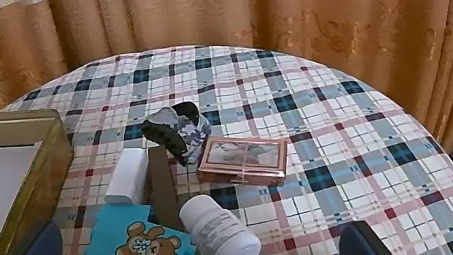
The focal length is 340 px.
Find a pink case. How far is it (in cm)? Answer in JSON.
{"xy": [242, 158], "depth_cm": 27.9}
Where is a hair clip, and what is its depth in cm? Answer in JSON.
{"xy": [177, 128], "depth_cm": 30.2}
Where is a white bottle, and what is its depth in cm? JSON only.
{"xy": [220, 235], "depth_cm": 20.3}
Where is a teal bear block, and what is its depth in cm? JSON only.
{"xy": [140, 249], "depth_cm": 17.3}
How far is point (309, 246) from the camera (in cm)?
22.0
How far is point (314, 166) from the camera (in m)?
0.279
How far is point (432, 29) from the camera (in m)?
0.522
